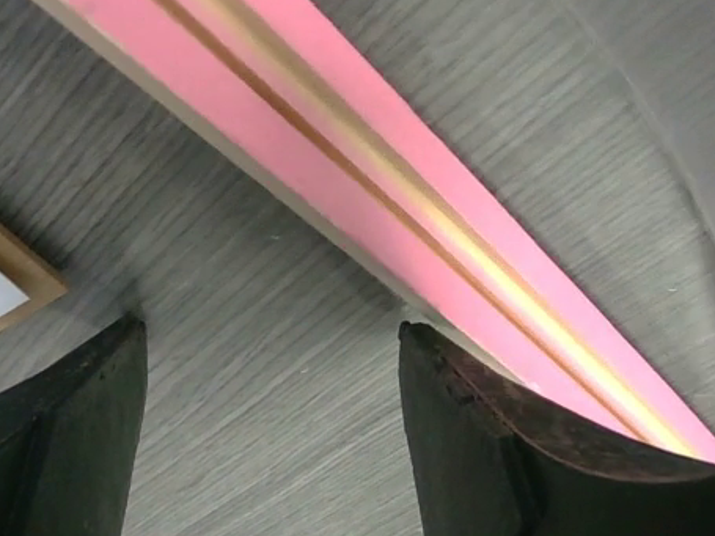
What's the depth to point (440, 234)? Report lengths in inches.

5.4 in

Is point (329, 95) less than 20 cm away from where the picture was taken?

yes

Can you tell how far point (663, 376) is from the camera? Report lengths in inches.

7.6 in

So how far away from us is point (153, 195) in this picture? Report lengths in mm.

122 mm

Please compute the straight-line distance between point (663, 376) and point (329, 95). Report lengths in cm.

13.1 cm

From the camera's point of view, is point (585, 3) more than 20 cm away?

no

